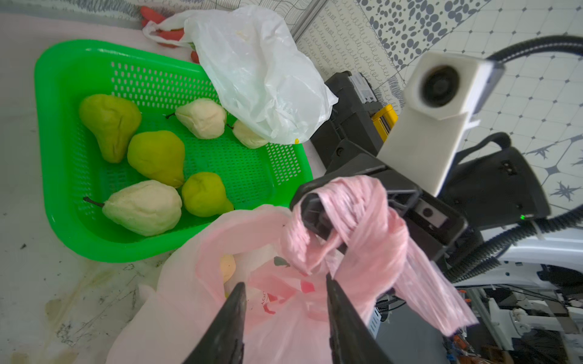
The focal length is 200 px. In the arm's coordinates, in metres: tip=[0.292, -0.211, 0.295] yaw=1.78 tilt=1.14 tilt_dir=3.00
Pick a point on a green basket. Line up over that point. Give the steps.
Green basket: at (82, 69)
Going straight down, the gripper lands at: (167, 305)
Gap right in the picture ≈ -0.180 m
Gap up in the picture ≈ 0.237 m
Picture right, in the arm's axes = (cos(yaw), sin(yaw)) = (cos(1.78), sin(1.78)) = (-0.208, 0.978)
Picture up, in the arm's axes = (-sin(yaw), cos(yaw)) = (-0.978, -0.208)
Move = gap right * picture right + gap up * picture up = -0.180 * (-0.208, 0.978) + 0.237 * (-0.978, -0.208) = (-0.194, -0.225) m
Goal = tip + move = (0.292, -0.211) + (-0.194, -0.225) = (0.098, -0.436) m
Length of the move = sqrt((-0.194)^2 + (-0.225)^2) = 0.297 m
Lined up to begin with (within 0.02 m)? 0.297 >= 0.02, so no
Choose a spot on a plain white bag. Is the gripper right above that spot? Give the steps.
Plain white bag: at (268, 82)
Going straight down, the gripper lands at: (167, 305)
Gap right in the picture ≈ 0.055 m
Gap up in the picture ≈ 0.346 m
Picture right, in the arm's axes = (cos(yaw), sin(yaw)) = (cos(1.78), sin(1.78)) = (-0.208, 0.978)
Picture up, in the arm's axes = (-sin(yaw), cos(yaw)) = (-0.978, -0.208)
Move = gap right * picture right + gap up * picture up = 0.055 * (-0.208, 0.978) + 0.346 * (-0.978, -0.208) = (-0.350, -0.018) m
Goal = tip + move = (0.292, -0.211) + (-0.350, -0.018) = (-0.058, -0.229) m
Length of the move = sqrt((-0.350)^2 + (-0.018)^2) = 0.350 m
Lined up (within 0.02 m)? 0.350 >= 0.02, so no
